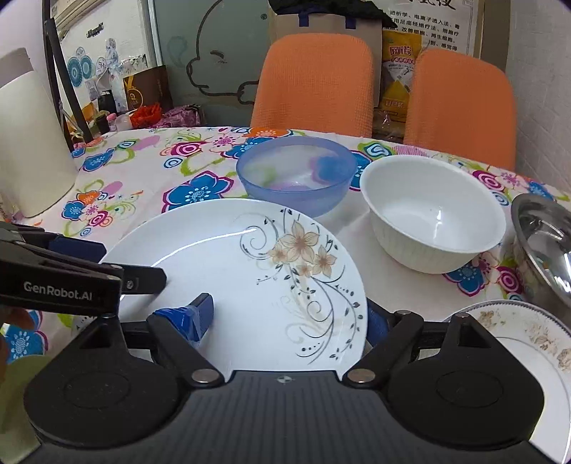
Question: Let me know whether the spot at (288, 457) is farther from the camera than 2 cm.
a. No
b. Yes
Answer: b. Yes

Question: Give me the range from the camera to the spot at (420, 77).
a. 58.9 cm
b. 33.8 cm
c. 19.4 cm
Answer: a. 58.9 cm

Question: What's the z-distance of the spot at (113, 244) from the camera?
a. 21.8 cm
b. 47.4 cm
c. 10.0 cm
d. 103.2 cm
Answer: a. 21.8 cm

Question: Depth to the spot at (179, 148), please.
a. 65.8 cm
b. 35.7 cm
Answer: b. 35.7 cm

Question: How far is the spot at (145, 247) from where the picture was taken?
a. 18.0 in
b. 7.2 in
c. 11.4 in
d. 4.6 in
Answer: b. 7.2 in

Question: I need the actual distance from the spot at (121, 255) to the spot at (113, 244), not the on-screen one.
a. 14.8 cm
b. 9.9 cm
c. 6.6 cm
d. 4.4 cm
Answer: c. 6.6 cm

